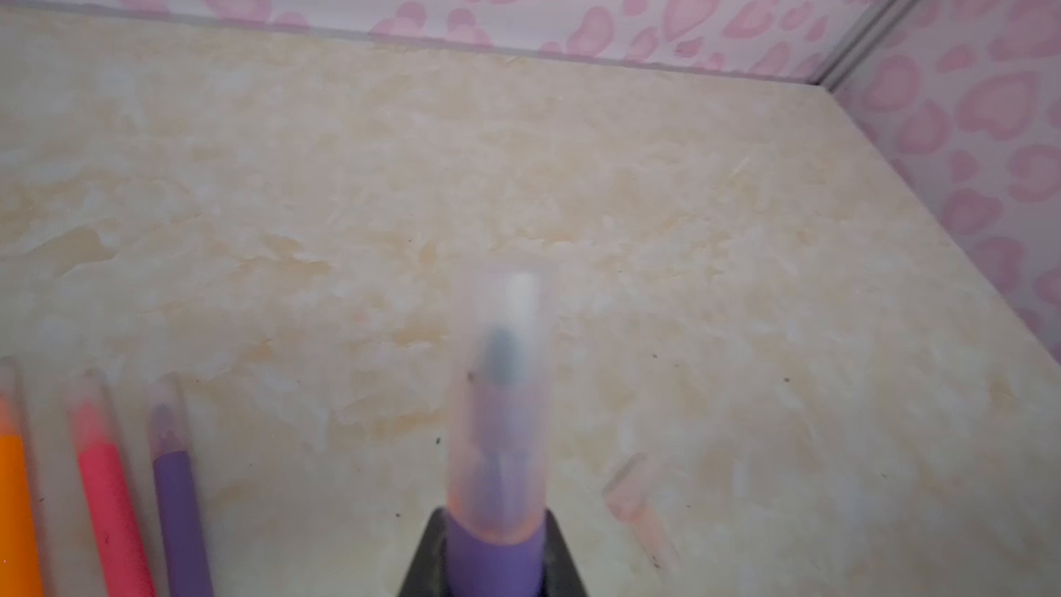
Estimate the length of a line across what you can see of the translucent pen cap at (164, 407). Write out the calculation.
True size ≈ 3.8 cm
Edge pixels: (162, 376), (169, 452)
Apparent size = √((169 − 162)² + (452 − 376)²) = 76 px
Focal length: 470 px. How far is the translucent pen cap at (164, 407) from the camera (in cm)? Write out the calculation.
Depth = focal length × true size / apparent size = 470 × 3.8 / 76 = 23.5 cm
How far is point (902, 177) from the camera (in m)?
0.645
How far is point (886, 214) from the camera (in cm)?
53.9
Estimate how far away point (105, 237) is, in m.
0.289
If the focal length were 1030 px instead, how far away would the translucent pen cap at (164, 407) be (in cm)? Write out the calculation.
Depth = focal length × true size / apparent size = 1030 × 3.8 / 76 = 51.5 cm
